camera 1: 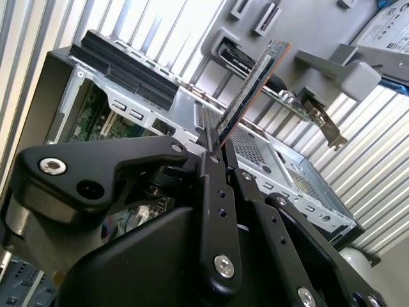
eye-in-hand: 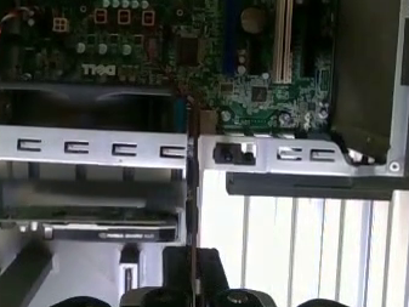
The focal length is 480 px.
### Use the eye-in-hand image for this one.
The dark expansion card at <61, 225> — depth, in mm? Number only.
315

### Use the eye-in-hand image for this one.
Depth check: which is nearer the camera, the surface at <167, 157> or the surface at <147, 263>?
surface at <167, 157>

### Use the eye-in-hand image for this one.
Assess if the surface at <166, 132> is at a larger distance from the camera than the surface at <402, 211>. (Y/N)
N

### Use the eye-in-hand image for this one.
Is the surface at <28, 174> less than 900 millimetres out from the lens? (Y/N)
Y

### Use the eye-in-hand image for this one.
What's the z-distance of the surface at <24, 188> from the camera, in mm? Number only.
385

